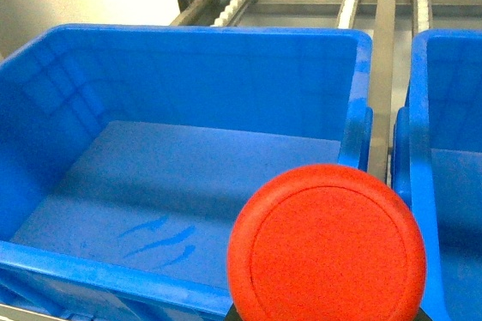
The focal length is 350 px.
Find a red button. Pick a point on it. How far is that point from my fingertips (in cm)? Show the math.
Where the fingertips would meet: pixel (312, 268), depth ≈ 10.0 cm
Red button: pixel (327, 266), depth ≈ 5.9 cm
Ahead = object depth - fingertip depth = 5.9 - 10.0 = -4.1 cm
Right of the fingertips ≈ -0.1 cm
Down from the fingertips ≈ -0.9 cm
Total distance = √(ahead² + right² + down²) = √((-4.1)² + (-0.1)² + (-0.9)²) = 4.2 cm
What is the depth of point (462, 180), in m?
0.429
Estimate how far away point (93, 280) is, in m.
0.204
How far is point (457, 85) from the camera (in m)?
0.386
